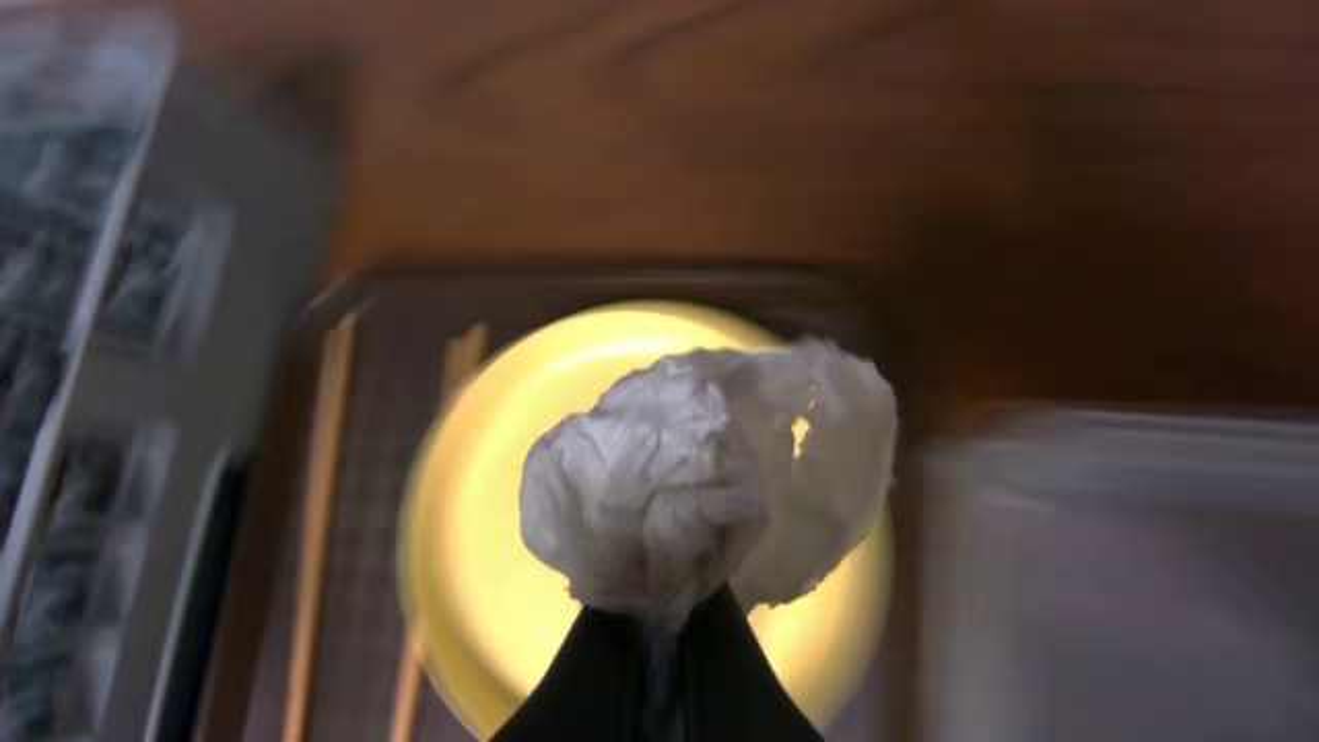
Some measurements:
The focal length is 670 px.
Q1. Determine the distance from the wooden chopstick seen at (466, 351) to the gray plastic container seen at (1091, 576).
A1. Roughly 26 centimetres.

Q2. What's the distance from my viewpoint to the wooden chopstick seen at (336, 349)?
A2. Roughly 31 centimetres.

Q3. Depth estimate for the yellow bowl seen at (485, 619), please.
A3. Roughly 27 centimetres.

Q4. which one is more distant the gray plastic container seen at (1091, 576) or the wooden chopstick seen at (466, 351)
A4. The wooden chopstick.

